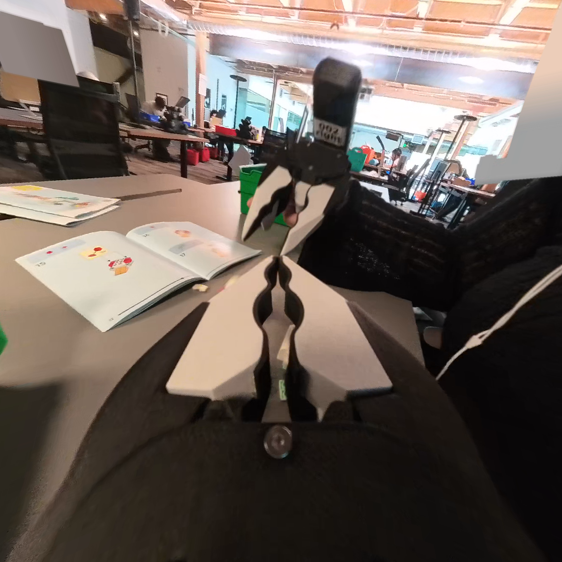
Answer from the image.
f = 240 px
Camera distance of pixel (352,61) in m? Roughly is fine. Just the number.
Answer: 4.8
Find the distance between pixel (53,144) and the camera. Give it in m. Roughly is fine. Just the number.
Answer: 1.5
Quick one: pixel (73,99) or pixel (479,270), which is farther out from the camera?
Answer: pixel (73,99)
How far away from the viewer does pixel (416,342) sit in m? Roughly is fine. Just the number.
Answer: 0.3
